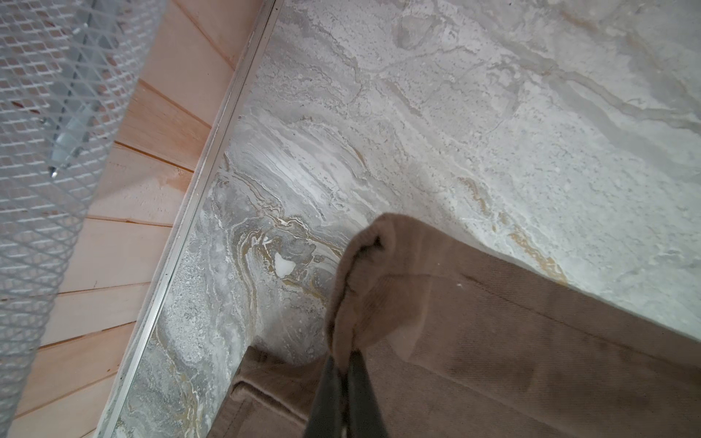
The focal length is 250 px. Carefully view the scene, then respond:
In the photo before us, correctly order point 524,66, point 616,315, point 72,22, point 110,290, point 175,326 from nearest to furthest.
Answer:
point 72,22 < point 616,315 < point 524,66 < point 175,326 < point 110,290

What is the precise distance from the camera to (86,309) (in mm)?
245

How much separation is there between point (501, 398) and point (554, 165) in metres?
0.162

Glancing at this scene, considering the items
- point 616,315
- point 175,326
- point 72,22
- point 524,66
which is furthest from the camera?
point 175,326

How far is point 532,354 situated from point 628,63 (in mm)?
207

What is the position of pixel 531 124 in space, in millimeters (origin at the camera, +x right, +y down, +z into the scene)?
(144, -72, 187)

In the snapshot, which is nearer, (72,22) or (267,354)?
(72,22)

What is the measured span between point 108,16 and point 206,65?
19.8 centimetres

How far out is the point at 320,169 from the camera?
0.720 ft

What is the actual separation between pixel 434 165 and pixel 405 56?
0.094 m

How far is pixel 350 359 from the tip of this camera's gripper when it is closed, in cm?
0.9

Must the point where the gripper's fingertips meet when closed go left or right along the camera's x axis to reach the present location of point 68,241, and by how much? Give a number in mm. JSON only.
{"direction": "left", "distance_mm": 105}

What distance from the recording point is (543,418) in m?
0.169

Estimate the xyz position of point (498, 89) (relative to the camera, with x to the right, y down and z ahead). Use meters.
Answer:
(0.123, -0.101, 0.194)

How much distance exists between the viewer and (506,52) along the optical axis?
0.638 ft

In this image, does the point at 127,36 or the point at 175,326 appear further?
the point at 175,326

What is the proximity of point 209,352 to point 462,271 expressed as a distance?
233 millimetres

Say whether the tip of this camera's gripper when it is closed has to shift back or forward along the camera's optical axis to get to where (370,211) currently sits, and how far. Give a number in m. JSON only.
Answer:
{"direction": "forward", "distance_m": 0.113}

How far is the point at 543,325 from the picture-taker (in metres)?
0.174

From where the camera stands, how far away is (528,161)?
0.186 meters

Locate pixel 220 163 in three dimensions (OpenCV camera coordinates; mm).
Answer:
(-120, -57, 241)

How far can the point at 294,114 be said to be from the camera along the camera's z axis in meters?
0.228

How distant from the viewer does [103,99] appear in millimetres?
96

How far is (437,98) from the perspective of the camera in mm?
203

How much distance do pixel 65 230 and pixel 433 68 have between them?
24.7 cm

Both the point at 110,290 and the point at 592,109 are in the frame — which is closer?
the point at 592,109

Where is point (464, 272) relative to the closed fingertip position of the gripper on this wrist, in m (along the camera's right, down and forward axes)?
(0.093, -0.018, 0.092)
